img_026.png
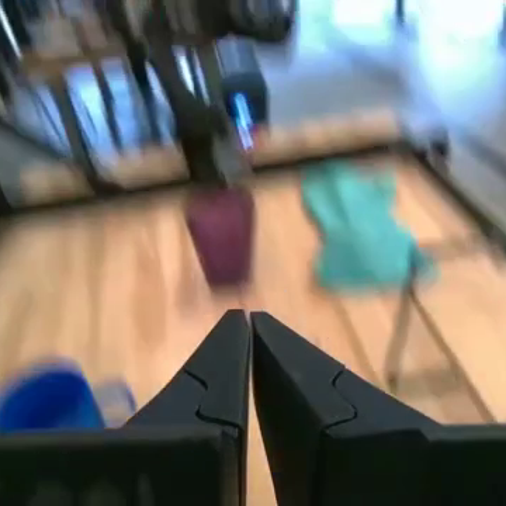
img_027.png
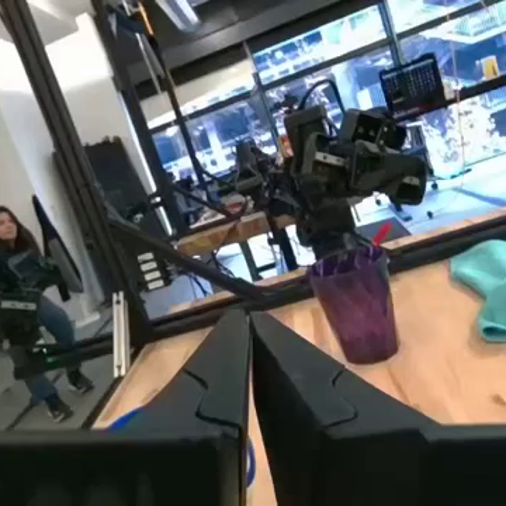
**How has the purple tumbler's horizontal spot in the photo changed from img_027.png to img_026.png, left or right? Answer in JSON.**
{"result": "left"}

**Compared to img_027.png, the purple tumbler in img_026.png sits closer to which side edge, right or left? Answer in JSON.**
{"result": "left"}

